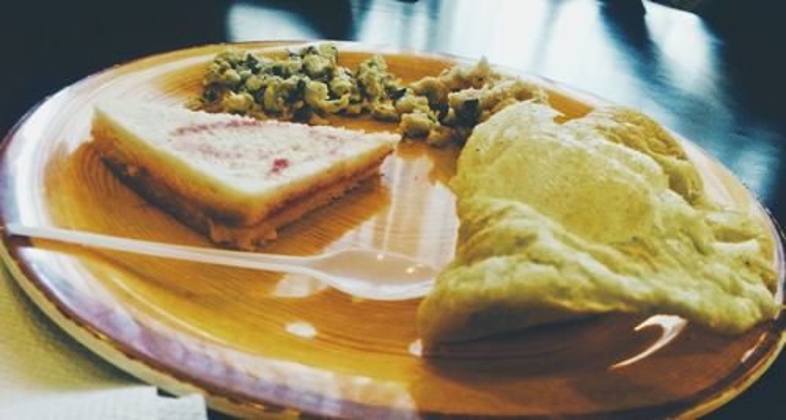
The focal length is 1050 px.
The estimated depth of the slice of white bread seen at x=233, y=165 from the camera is 43.8 centimeters.
